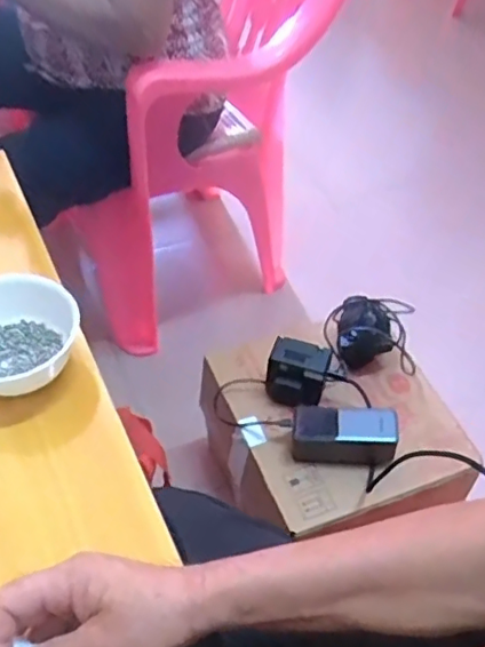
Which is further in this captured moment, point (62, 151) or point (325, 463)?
point (62, 151)

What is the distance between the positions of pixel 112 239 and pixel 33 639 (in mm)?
825

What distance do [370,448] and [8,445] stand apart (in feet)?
1.456

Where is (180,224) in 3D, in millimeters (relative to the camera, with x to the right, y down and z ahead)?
(-132, -204, 1496)

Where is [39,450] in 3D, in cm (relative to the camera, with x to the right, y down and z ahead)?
(-16.1, 10.2, 52.7)

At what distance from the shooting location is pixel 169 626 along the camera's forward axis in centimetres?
36.0

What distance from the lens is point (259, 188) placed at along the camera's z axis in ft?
3.983

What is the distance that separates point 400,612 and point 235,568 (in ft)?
0.345

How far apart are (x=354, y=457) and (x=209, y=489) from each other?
0.315 meters

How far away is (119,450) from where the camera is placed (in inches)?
20.06

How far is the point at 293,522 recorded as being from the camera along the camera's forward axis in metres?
0.778

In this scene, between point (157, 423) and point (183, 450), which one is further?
point (157, 423)

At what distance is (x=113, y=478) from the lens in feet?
1.617

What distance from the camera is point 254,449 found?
84.3 centimetres

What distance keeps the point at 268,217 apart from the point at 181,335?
0.881ft

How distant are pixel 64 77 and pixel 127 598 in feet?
2.722

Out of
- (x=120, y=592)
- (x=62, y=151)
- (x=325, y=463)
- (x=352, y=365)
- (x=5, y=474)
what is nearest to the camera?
(x=120, y=592)

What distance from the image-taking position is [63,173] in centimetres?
109.7

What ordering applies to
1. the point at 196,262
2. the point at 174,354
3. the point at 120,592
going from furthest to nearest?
1. the point at 196,262
2. the point at 174,354
3. the point at 120,592

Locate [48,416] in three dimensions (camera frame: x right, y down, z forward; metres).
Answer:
(-0.158, 0.078, 0.548)

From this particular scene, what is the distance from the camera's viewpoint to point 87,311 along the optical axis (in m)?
1.360

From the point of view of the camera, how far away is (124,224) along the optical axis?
111.7 cm

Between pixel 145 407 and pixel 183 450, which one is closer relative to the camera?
pixel 183 450
